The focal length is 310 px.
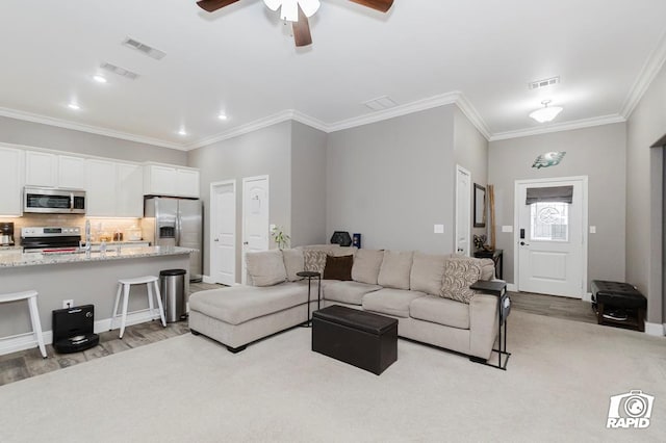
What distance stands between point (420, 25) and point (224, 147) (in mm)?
4675

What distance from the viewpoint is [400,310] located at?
3516 mm

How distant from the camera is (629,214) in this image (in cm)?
489

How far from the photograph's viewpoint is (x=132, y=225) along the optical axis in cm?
661

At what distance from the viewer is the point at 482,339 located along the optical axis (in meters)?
2.99

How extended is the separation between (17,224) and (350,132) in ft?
19.2

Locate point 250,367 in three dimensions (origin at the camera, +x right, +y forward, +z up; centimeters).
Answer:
(-77, 288, -136)

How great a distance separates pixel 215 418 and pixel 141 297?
2717mm

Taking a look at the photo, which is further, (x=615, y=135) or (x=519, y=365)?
(x=615, y=135)

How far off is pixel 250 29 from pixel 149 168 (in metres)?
4.53

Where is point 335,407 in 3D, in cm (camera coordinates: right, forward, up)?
(2, 228, -136)

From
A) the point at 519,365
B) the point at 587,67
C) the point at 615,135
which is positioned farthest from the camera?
the point at 615,135

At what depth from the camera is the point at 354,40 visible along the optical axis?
10.2 ft

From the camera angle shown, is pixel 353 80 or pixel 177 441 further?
pixel 353 80

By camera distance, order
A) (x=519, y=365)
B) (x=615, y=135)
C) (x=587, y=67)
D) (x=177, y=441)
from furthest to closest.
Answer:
(x=615, y=135) > (x=587, y=67) > (x=519, y=365) > (x=177, y=441)

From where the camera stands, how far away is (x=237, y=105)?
4.84 metres

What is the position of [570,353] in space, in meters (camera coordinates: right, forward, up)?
(2.49, 3.25, -1.38)

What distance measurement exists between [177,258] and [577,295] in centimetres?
676

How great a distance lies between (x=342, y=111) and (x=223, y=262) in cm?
381

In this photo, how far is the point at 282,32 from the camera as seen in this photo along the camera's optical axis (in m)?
2.99

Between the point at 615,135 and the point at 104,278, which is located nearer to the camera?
the point at 104,278

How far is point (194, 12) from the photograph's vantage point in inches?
107

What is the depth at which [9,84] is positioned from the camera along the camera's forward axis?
162 inches
